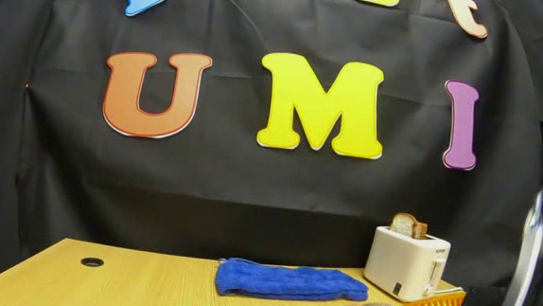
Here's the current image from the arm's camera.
Estimate how far from the lens pixel (x=222, y=163) is. I need it in millimetres.
=> approximately 750 mm
Estimate how far from the lens pixel (x=379, y=208) is. I need it in millimetres.
=> approximately 772 mm
Estimate how far from the lens pixel (x=363, y=252) is. I need it in millimetres.
=> approximately 777 mm
Estimate how far from the lens pixel (x=193, y=173) is. I need it in millimetres.
=> approximately 735 mm
Estimate how far from the lens pixel (x=254, y=166) is. I need it in millimetres.
=> approximately 759 mm
Estimate how far from the lens pixel (x=131, y=13) is. I need it in millimetres.
=> approximately 828 mm
I'd like the distance from the camera to pixel (x=278, y=8). I need it in millimetres.
=> approximately 847 mm
How far are pixel (x=379, y=208) and pixel (x=193, y=173) from each other? I need it in millimetres.
=> approximately 505 mm
